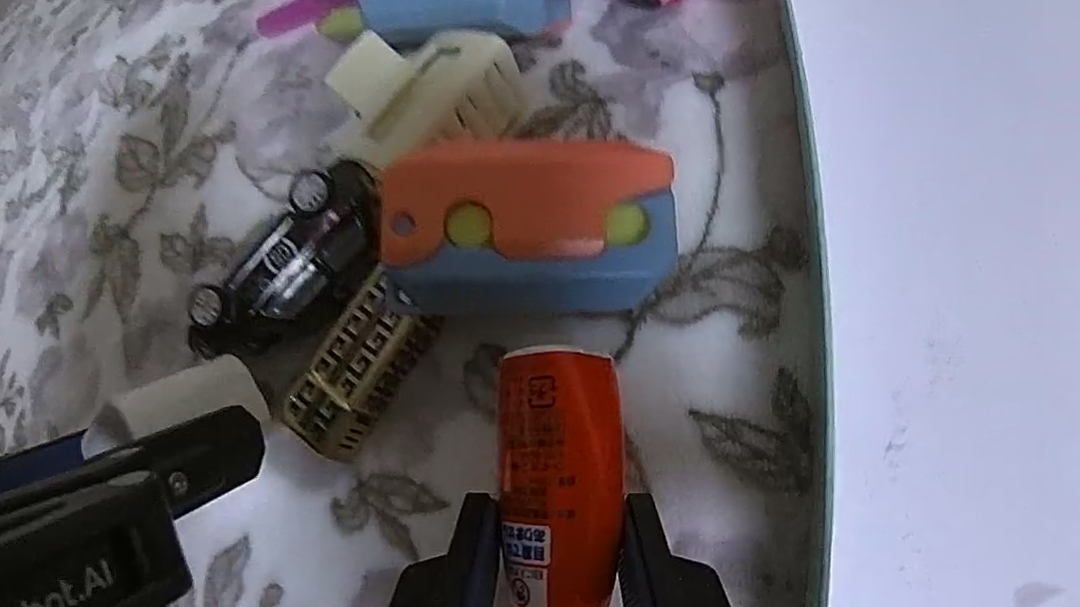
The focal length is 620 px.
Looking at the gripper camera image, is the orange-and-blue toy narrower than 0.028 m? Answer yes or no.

No

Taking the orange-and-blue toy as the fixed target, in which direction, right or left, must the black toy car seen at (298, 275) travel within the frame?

Right

